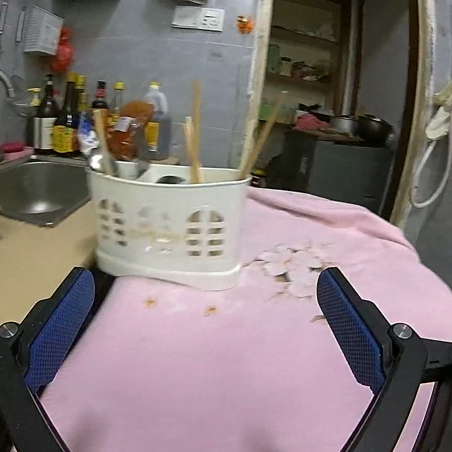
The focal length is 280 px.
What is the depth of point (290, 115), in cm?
209.2
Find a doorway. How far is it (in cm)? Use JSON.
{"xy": [340, 30], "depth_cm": 182.1}
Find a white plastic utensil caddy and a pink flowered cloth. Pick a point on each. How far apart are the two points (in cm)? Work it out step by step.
White plastic utensil caddy: at (174, 232), depth ≈ 29.3 cm
Pink flowered cloth: at (184, 382), depth ≈ 18.2 cm
Offset across the image ≈ 10.5 cm
Depth offset = 29.3 - 18.2 = 11.1 cm
Straight-line distance = √(offset across the image² + depth offset²) = √(10.5² + 11.1²) = 15.3 cm
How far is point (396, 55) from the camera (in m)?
1.234
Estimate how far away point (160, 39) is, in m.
0.877
